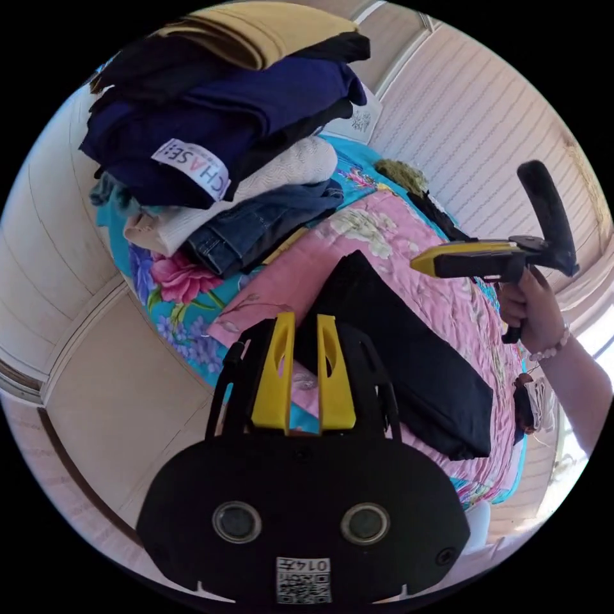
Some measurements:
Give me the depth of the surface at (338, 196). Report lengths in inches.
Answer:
It's 13 inches away.
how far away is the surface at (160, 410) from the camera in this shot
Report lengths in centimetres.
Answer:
Estimated at 56 centimetres.
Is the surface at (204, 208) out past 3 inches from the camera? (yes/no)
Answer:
Yes.
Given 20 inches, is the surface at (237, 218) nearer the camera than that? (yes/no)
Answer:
Yes.
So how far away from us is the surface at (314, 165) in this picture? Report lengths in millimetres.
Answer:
234 millimetres.
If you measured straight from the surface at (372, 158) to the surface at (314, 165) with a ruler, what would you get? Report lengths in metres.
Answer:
It comes to 1.41 metres.
